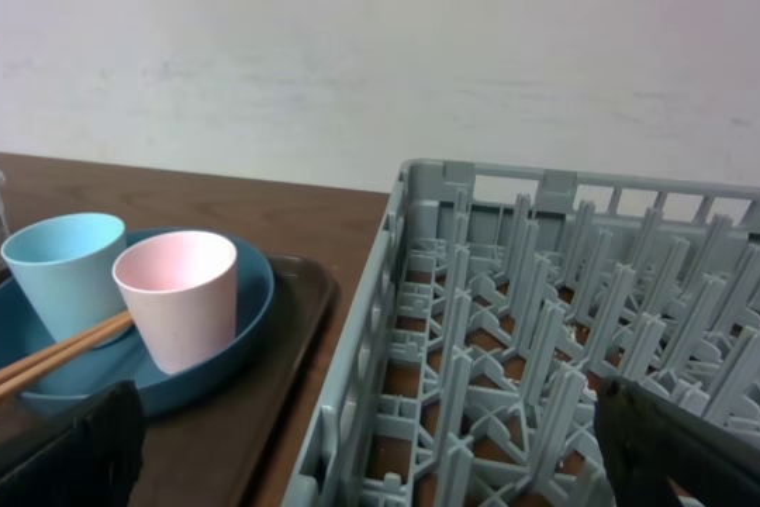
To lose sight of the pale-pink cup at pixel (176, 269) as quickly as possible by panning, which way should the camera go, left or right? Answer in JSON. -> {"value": "right"}
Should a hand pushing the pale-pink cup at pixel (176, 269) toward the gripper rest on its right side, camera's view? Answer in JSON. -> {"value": "no"}
